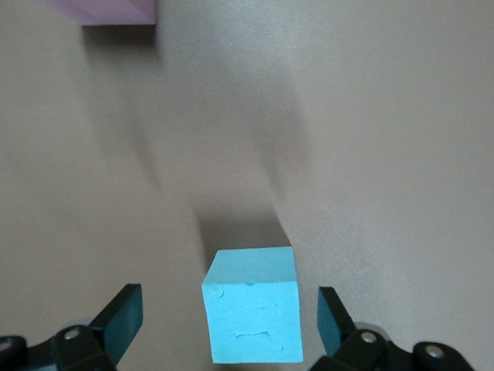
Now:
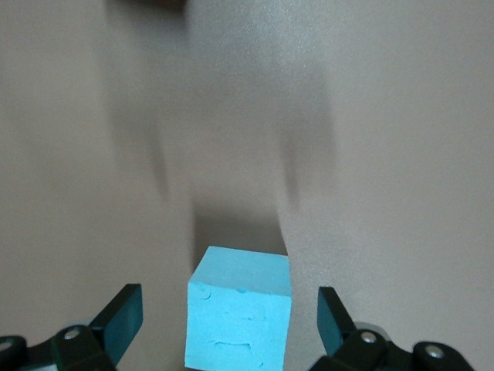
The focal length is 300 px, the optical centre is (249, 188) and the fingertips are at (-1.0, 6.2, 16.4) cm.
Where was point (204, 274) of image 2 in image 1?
[215, 275]
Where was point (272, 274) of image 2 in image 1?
[277, 265]
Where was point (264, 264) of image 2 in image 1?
[269, 257]
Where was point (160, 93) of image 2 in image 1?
[147, 120]
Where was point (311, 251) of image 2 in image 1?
[312, 238]
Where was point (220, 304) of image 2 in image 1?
[234, 299]
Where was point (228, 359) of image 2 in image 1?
[251, 348]
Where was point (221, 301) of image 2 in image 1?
[234, 297]
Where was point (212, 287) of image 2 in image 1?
[224, 285]
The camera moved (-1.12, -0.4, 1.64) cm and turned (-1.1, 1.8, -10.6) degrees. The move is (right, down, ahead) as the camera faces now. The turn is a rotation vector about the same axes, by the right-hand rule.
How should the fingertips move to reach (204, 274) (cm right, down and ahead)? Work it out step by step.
In image 1: (215, 275)
Lens distortion: small
Corrected for the turn = (215, 275) rotated by (1.1, -1.8, 10.6) degrees = (191, 261)
Shift in x = 191 − 204 = -13 px
Pixels from centre = 191 − 249 = -58 px
Depth = (focal length × move right − pixels from centre × move ahead) / shift = (300 × (-1.12) − (-58) × 1.64) / (-13) = (-336 − (-95.12)) / (-13) = -240.88 / (-13) = 18.5 cm
Right of the camera = (x − centre x) × depth / focal length = (204 − 249) × 18.5 / 300 = -2.8 cm
Down from the camera = (y − centre y) × depth / focal length = (274 − 188) × 18.5 / 300 = 5.3 cm
Offset = (right, down, depth) − fingertips = (-2.8, 5.3, 18.5) − (-1.0, 6.2, 16.4) = (-1.8, -0.9, 2.1) cm
If I closed now, would that point be between the fingertips? no
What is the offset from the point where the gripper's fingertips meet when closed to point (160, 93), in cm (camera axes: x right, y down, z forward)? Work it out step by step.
In image 1: (147, 120)
Lens distortion: small
Corrected for the turn = (147, 120) rotated by (1.1, -1.8, 10.6) degrees = (151, 94)
Shift in x = 151 − 160 = -9 px, too small to triangulate
Estimated depth ≈ 21.3 cm
Right of the camera = (x − centre x) × depth / focal length = (160 − 249) × 21.3 / 300 = -6.3 cm
Down from the camera = (y − centre y) × depth / focal length = (93 − 188) × 21.3 / 300 = -6.7 cm
Offset = (right, down, depth) − fingertips = (-6.3, -6.7, 21.3) − (-1.0, 6.2, 16.4) = (-5.3, -12.9, 4.9) cm
If I closed now, would that point be between the fingertips? no
